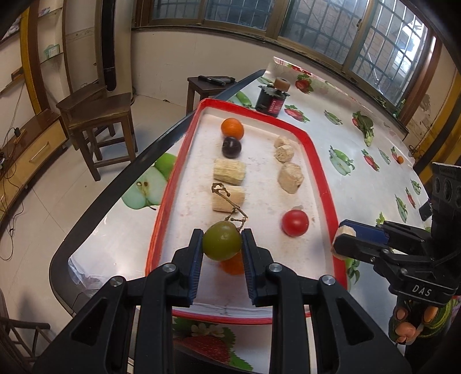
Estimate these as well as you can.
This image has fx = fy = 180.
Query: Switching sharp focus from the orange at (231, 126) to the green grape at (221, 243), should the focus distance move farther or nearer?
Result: nearer
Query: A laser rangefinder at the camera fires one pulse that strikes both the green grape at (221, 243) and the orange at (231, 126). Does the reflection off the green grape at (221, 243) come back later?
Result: no
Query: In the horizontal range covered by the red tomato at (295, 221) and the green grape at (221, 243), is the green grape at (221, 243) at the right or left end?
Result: left
